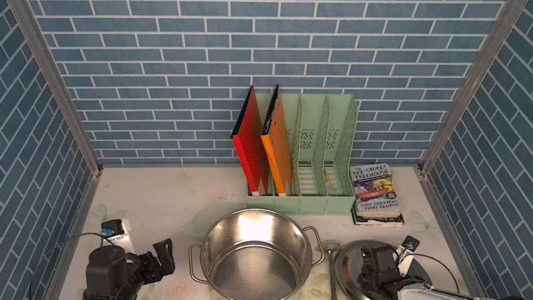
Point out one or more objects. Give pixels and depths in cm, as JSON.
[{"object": "red file folder", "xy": [247, 135], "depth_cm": 90.2}, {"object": "orange file folder", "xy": [273, 133], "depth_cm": 90.5}, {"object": "treehouse paperback book", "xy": [375, 196], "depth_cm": 108.9}, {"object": "dark book underneath", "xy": [398, 219], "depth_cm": 106.8}]
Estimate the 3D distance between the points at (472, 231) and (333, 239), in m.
0.412
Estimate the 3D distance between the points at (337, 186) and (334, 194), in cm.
4.9
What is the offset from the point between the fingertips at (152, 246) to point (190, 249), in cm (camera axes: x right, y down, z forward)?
7.9, 1.2, 3.9
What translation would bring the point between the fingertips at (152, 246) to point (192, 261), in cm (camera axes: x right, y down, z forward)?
8.7, 3.6, 1.9
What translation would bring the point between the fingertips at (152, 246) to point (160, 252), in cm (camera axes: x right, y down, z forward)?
4.0, -0.1, -8.8
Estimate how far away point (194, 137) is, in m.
1.180
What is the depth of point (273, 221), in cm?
82.1
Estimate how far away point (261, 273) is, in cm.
99.9
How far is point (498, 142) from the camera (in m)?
0.923
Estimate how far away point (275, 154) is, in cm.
92.3
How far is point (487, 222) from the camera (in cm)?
96.4
